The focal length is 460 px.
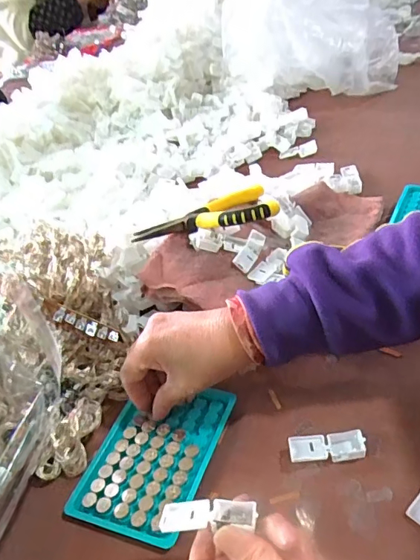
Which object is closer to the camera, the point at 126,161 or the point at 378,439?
the point at 378,439

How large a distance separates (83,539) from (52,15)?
1735mm

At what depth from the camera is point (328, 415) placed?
14.21 inches

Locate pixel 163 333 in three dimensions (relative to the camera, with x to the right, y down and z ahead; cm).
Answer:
(-3.4, 4.1, 34.7)

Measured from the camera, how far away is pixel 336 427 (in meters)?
0.350

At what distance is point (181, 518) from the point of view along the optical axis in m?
0.263

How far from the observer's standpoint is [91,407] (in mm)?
396

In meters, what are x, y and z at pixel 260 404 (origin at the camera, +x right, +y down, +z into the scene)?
(0.043, 0.106, 0.382)

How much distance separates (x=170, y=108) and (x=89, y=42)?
0.762m

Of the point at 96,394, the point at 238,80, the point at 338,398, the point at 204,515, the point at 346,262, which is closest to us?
the point at 204,515

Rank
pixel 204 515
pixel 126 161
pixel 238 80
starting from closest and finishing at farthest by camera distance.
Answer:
pixel 204 515 → pixel 126 161 → pixel 238 80

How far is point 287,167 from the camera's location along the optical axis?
27.40 inches

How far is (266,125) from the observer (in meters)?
0.753

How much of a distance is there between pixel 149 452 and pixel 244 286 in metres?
0.186

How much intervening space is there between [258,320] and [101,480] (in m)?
0.176

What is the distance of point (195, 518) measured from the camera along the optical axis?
26.0cm

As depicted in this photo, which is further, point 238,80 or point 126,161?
point 238,80

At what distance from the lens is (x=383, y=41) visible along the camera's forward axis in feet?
2.588

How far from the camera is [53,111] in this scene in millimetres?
815

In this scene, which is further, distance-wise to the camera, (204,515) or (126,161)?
(126,161)

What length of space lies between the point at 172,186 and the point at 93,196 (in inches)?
4.34

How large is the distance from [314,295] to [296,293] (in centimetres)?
1.3

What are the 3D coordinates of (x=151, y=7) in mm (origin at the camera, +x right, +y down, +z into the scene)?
(-135, -643, 1188)
